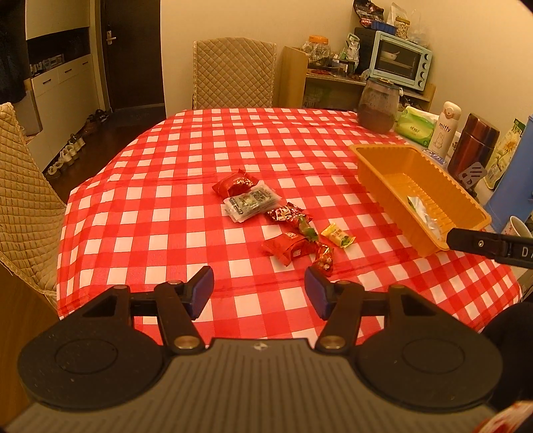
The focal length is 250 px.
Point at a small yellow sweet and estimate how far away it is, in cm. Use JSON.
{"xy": [337, 235], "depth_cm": 34.6}
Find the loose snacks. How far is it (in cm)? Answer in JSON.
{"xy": [286, 213], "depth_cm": 36.8}
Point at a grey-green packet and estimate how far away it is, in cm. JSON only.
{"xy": [251, 203], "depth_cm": 37.0}
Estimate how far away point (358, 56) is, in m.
1.17
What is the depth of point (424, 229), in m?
0.29
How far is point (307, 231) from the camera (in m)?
0.33
